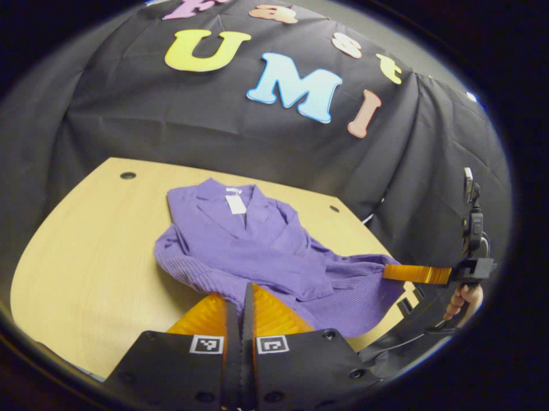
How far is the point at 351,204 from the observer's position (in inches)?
42.91

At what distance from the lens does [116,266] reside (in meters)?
0.228

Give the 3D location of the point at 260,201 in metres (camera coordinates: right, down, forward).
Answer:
(-0.049, -0.017, 0.647)

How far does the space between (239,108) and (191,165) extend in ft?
1.205

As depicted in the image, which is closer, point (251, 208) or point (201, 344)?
point (201, 344)

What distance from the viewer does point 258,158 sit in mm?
821

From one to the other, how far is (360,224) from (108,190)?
1.072m

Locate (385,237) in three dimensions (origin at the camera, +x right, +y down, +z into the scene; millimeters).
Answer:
(672, 202, 936)

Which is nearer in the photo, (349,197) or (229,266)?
(229,266)

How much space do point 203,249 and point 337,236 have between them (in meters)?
0.509

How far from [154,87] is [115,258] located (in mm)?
785

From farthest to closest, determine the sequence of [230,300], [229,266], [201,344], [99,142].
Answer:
[99,142] → [229,266] → [230,300] → [201,344]

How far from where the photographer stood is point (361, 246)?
668 millimetres

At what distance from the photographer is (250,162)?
0.824 metres

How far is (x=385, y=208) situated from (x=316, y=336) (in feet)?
3.586

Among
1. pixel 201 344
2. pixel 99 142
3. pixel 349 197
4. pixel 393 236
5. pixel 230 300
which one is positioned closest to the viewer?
pixel 201 344

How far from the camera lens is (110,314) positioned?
0.146 metres

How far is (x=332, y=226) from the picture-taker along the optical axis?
720 millimetres

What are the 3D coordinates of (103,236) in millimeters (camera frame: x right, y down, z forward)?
(-366, 77, 262)

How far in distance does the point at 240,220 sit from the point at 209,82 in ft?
2.178

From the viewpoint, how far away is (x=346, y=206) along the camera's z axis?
109.3 centimetres

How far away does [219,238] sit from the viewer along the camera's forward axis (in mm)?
403

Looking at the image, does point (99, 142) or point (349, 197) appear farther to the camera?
point (349, 197)
